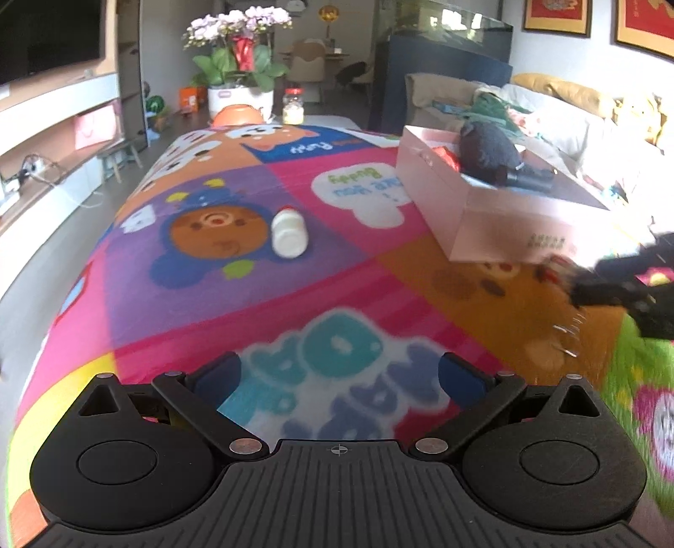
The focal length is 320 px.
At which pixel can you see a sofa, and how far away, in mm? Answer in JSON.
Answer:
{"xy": [579, 113], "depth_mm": 1074}

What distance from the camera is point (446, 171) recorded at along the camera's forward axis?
9.71 inches

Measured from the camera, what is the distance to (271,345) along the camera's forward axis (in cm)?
17.3

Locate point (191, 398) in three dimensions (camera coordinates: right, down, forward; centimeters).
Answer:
(-4.1, 3.4, 7.7)

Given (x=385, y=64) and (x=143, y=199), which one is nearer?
(x=143, y=199)

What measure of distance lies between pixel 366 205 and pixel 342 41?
15.206 feet

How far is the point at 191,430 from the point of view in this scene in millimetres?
67

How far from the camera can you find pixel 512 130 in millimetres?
1184

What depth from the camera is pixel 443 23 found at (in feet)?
5.945

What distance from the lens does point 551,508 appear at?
0.035 meters

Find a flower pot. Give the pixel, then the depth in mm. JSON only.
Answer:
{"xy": [240, 95], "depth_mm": 940}

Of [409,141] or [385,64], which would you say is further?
[385,64]

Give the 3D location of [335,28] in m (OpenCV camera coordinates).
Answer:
(-0.023, -3.861, 3.750)

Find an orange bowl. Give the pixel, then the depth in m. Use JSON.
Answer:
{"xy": [236, 115], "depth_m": 0.753}

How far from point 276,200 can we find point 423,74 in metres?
1.913

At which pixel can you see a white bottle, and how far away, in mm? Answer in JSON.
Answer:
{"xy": [289, 233], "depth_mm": 227}

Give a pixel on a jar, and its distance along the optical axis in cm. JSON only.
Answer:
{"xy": [293, 106], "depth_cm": 107.1}

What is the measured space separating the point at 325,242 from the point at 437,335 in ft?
0.396

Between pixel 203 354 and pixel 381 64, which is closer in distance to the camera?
pixel 203 354

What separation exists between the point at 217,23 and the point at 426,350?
1197 mm

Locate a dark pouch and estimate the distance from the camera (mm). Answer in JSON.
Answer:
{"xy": [489, 154], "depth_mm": 296}

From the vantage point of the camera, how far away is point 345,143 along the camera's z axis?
0.443 m

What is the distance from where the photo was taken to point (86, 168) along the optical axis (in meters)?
1.395
